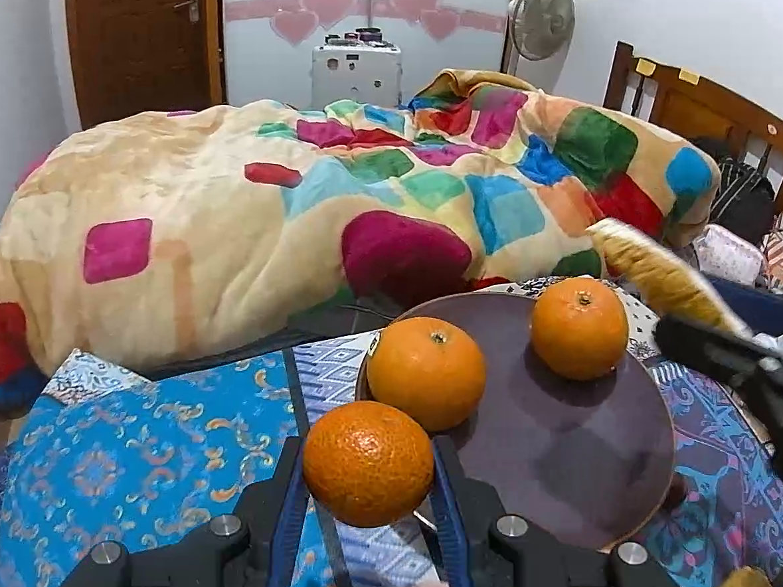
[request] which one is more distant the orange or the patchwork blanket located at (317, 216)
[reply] patchwork blanket
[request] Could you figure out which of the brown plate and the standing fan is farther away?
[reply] standing fan
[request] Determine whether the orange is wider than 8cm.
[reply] no
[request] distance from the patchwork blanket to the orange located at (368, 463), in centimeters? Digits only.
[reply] 35.3
